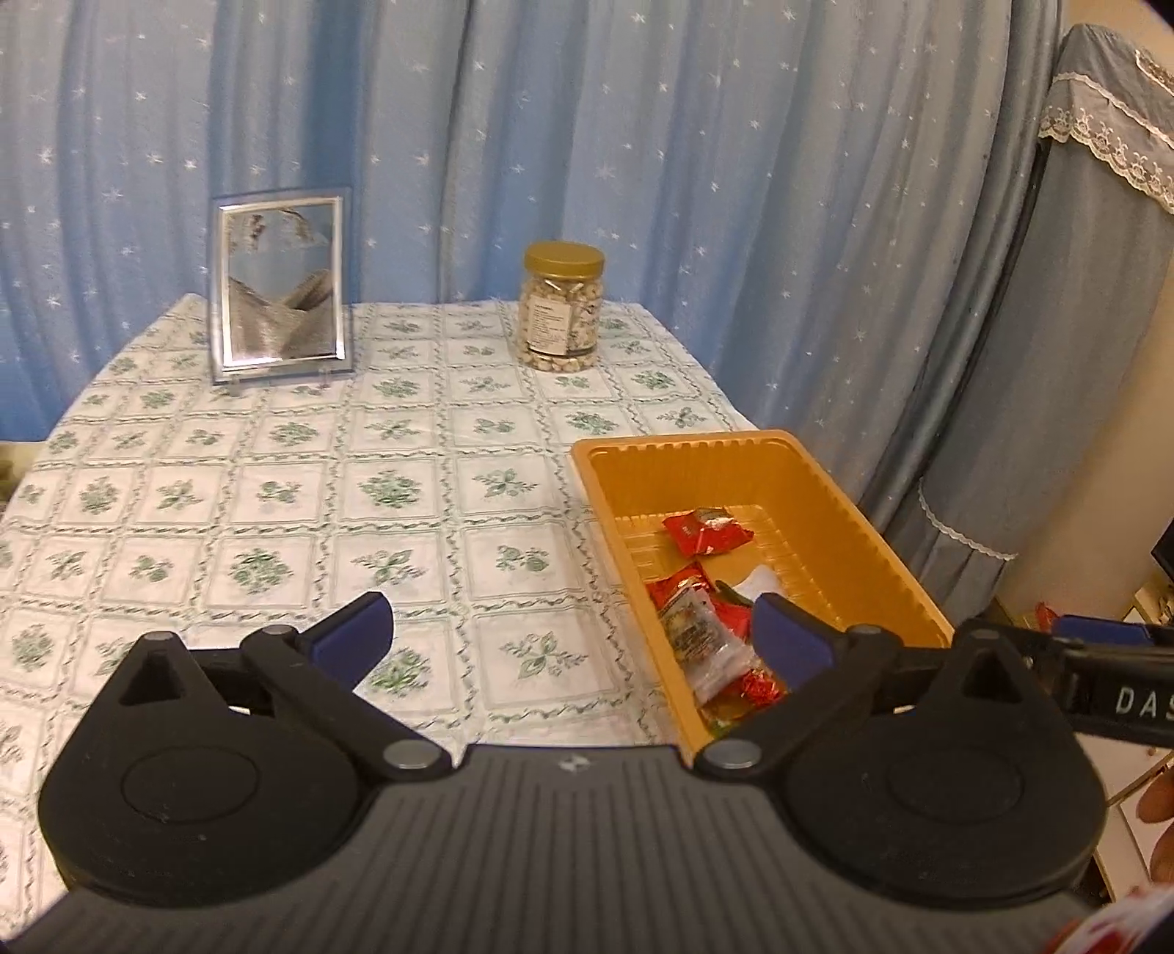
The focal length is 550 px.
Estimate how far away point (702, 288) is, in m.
0.993
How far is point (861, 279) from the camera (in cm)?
106.5
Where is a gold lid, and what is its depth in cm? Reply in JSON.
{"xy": [556, 260], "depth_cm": 58.6}
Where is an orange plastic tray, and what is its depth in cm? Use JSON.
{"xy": [833, 564], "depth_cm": 40.0}
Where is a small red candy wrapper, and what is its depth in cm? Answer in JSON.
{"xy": [706, 531], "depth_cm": 41.6}
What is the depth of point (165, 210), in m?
0.609
